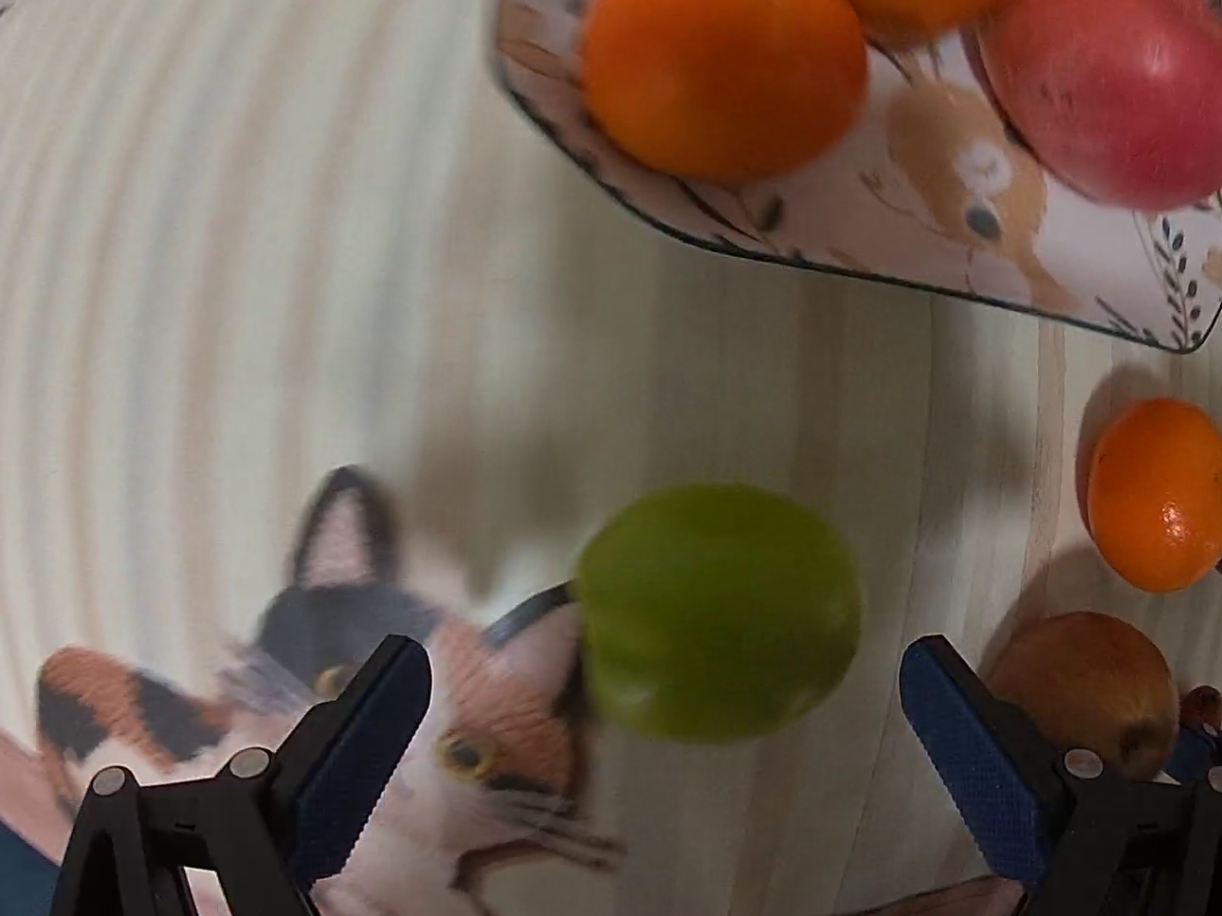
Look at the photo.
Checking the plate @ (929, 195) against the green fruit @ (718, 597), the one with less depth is the green fruit.
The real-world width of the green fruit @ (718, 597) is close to 5 cm.
